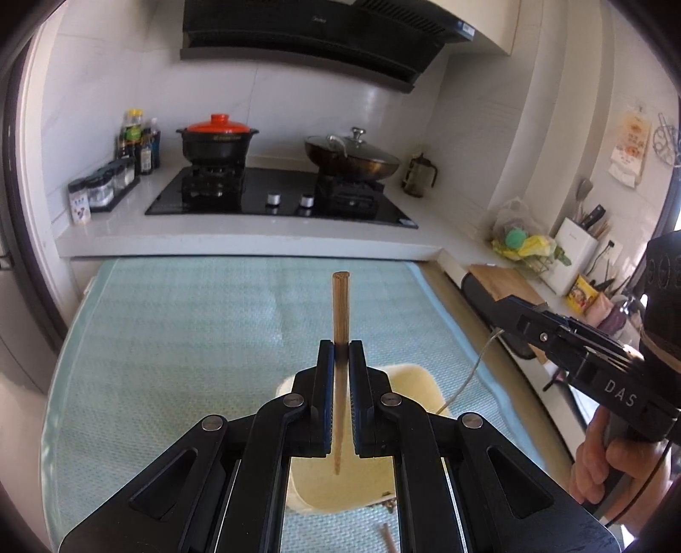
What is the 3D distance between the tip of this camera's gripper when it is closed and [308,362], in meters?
0.27

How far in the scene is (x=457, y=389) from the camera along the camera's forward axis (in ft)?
1.28

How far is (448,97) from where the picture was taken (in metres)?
0.84

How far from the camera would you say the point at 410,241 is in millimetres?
664

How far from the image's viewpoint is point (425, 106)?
93.6 centimetres

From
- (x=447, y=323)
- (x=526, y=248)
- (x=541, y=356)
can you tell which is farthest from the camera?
(x=526, y=248)

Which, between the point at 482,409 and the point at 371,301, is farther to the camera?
the point at 371,301

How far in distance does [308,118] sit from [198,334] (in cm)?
88.6

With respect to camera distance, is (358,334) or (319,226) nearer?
(358,334)

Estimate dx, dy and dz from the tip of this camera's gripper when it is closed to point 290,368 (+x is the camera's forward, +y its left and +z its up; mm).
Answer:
(235, 70, -91)

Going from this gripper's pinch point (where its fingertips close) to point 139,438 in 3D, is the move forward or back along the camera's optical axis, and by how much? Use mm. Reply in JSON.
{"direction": "forward", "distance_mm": 80}

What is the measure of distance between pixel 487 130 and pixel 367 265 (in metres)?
0.68

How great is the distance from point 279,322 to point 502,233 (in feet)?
2.48

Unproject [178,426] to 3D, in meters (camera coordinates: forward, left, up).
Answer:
(0.246, 0.198, -0.178)

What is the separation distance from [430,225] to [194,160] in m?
0.75

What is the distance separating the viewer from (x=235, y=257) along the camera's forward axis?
52.5cm

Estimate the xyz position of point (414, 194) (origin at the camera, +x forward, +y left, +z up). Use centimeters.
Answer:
(107.3, -33.4, 38.3)

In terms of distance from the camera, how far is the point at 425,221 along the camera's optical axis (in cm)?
82.7

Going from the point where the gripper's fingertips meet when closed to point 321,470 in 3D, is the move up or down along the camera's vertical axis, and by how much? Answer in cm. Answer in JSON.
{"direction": "down", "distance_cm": 18.4}

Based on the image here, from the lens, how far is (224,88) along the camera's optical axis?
698mm

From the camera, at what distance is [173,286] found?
1.385 ft

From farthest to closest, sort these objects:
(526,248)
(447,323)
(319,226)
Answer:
(526,248), (319,226), (447,323)

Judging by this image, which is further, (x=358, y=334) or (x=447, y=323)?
(x=447, y=323)

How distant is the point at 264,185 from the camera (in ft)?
2.45

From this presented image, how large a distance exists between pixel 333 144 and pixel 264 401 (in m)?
0.48

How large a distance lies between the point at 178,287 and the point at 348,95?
92.1 cm

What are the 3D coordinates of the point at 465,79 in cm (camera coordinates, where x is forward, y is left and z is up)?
(73.2, -51.6, 82.1)
